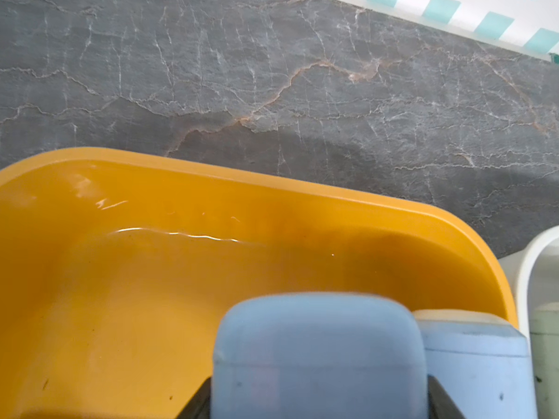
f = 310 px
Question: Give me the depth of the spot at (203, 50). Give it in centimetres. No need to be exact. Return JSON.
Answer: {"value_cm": 24}

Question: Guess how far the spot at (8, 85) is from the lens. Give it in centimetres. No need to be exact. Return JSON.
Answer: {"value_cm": 22}

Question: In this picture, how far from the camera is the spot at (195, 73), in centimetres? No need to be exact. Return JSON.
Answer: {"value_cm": 24}

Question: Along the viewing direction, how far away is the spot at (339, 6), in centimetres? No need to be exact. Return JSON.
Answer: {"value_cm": 27}

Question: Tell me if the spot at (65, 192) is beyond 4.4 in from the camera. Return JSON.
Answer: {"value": true}

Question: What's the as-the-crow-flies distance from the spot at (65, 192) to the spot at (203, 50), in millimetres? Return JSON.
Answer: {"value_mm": 141}

